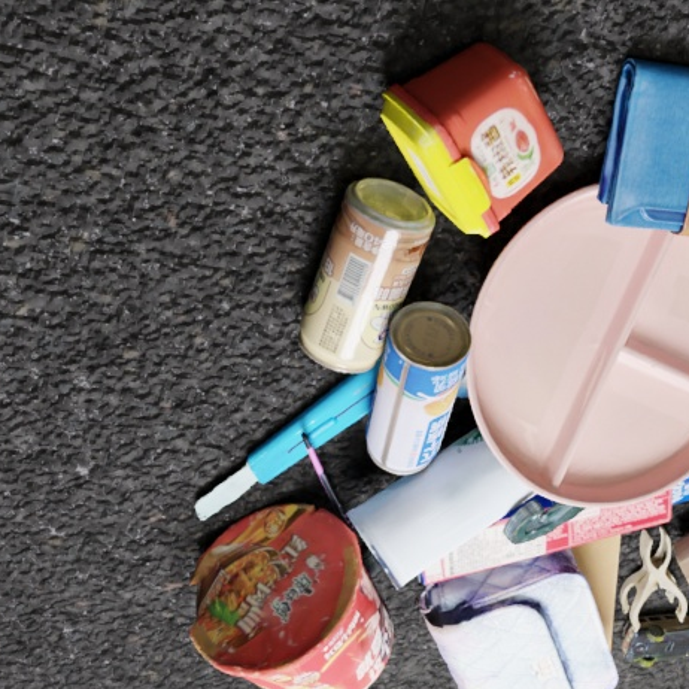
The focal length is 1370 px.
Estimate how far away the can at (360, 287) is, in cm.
87.1
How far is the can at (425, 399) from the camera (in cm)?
91.2
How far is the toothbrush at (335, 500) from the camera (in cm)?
102.5
